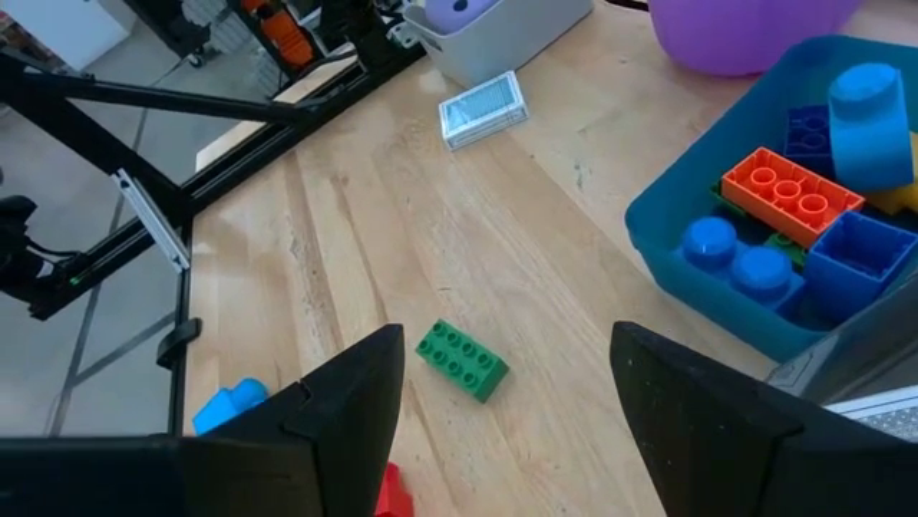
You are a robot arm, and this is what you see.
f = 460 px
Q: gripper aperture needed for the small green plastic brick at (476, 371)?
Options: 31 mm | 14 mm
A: 31 mm
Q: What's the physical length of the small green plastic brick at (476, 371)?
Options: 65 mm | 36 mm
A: 65 mm
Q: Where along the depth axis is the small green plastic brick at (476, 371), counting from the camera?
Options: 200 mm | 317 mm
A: 317 mm
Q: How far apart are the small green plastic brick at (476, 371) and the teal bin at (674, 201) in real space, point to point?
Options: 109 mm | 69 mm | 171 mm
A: 171 mm
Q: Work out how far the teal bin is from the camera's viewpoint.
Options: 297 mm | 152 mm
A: 297 mm
